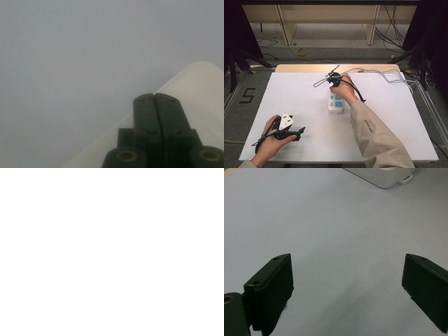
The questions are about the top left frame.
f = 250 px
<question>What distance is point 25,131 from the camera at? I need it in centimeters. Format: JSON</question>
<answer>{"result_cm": 14.5}</answer>
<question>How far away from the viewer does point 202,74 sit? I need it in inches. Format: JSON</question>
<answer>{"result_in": 4.9}</answer>
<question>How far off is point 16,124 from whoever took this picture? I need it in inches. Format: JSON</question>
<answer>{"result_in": 5.7}</answer>
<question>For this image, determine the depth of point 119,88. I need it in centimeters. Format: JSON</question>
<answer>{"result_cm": 15.2}</answer>
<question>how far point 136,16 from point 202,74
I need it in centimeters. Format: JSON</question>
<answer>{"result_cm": 6.5}</answer>
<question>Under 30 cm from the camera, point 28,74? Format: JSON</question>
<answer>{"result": true}</answer>
